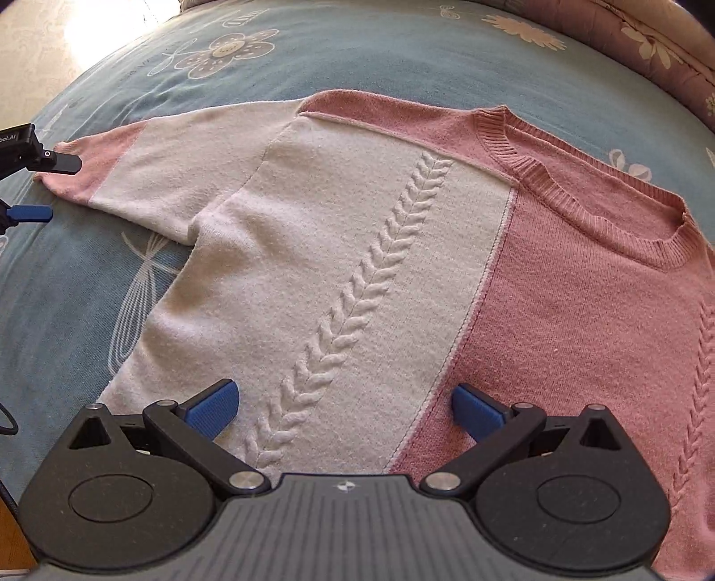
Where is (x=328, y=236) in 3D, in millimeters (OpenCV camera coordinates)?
(-11, -41, 186)

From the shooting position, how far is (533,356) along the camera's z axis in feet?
0.483

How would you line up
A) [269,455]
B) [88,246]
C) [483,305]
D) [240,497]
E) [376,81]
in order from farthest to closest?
[376,81] → [88,246] → [483,305] → [269,455] → [240,497]

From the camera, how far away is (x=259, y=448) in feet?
0.460

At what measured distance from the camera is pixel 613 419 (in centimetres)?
6.8

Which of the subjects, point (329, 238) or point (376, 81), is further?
point (376, 81)

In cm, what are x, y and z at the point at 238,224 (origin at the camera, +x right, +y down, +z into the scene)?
(-6.4, -4.9, 18.6)

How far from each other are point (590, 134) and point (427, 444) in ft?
1.032

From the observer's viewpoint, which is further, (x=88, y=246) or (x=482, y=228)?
(x=88, y=246)

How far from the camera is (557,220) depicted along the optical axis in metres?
0.182

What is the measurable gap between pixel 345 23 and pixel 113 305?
1.558 ft

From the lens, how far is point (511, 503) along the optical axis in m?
0.047

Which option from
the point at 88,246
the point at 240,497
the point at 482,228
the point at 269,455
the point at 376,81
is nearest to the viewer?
the point at 240,497

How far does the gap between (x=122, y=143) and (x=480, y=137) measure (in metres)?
0.350

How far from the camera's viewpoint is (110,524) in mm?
36

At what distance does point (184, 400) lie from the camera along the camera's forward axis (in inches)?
6.05

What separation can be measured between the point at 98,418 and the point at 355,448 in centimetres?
10.4

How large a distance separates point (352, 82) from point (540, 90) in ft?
0.675

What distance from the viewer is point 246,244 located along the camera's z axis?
0.182m

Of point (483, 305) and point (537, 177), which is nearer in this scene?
point (483, 305)

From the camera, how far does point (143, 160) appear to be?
0.785ft

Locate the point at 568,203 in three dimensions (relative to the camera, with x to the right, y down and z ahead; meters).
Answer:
(0.152, -0.072, 0.183)

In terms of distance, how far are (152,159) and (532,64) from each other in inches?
17.41
